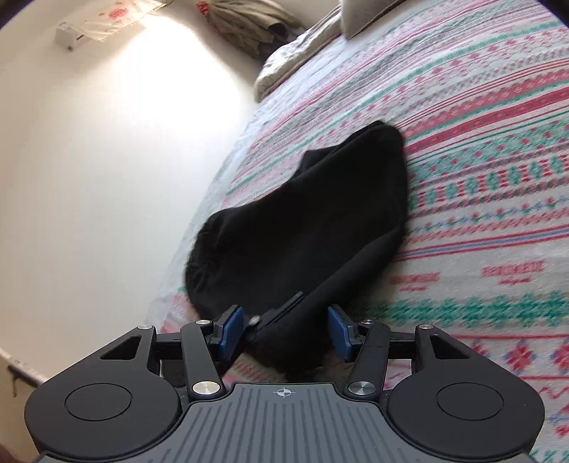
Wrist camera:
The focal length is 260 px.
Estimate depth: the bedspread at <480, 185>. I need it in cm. Roughly 14.8 cm from the viewpoint.
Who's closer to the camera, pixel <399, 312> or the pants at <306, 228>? Pixel <399, 312>.
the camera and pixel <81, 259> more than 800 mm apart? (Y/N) Y.
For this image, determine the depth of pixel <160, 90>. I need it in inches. About 61.6 in.
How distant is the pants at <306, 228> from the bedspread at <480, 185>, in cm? My estimate is 17.6 cm.
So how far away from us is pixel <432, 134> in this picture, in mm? Its depth is about 209 mm.
